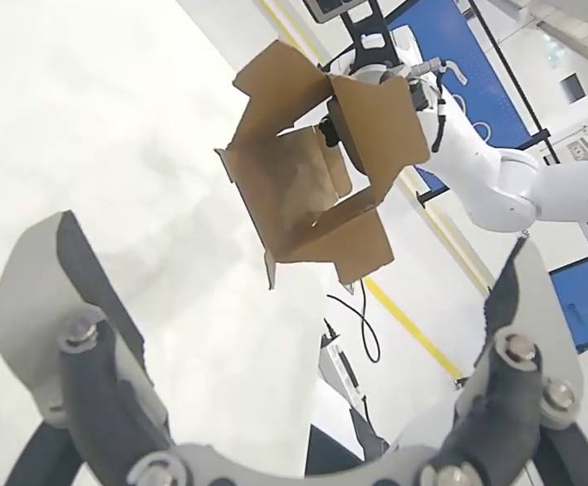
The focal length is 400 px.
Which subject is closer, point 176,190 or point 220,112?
point 176,190

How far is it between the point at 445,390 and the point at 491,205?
203.4 centimetres

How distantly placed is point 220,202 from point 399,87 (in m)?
0.386

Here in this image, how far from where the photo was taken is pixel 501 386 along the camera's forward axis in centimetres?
7.3

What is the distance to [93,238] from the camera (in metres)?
0.355

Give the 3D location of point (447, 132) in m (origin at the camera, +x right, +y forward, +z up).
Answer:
(0.191, 0.475, 0.137)

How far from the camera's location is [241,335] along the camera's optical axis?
45.5 cm

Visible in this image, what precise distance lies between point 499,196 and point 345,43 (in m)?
2.805

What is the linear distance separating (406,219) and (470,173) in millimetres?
2680

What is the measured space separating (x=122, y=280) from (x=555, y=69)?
6545 millimetres

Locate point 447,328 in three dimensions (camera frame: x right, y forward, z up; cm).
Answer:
(107.5, 272.6, -59.7)

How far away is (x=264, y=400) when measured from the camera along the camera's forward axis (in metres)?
0.439

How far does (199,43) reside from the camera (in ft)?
2.119

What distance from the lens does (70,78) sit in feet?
1.334

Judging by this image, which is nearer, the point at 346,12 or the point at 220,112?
the point at 346,12

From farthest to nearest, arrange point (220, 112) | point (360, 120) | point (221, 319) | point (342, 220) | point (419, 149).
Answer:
1. point (220, 112)
2. point (221, 319)
3. point (342, 220)
4. point (360, 120)
5. point (419, 149)

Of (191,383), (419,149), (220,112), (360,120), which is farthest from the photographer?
(220,112)

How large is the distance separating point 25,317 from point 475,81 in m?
3.365

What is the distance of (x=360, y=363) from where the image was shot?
174.4cm

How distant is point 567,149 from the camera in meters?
5.020

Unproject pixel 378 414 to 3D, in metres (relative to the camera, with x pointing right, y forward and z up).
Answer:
(0.358, 1.683, -0.725)

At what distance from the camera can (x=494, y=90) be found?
9.395 feet

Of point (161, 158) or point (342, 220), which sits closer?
point (342, 220)
